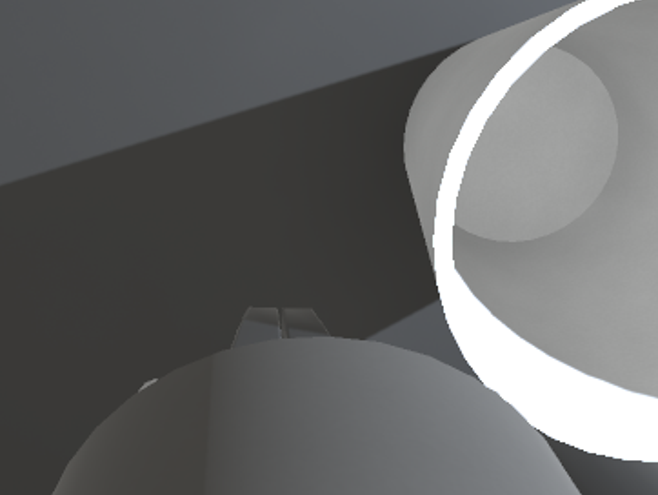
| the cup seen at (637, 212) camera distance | 9.1 inches |
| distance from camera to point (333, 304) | 10.0 inches |
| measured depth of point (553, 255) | 9.4 inches |
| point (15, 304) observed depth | 9.6 inches |
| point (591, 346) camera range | 7.8 inches |
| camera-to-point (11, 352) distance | 9.7 inches |
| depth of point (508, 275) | 8.9 inches |
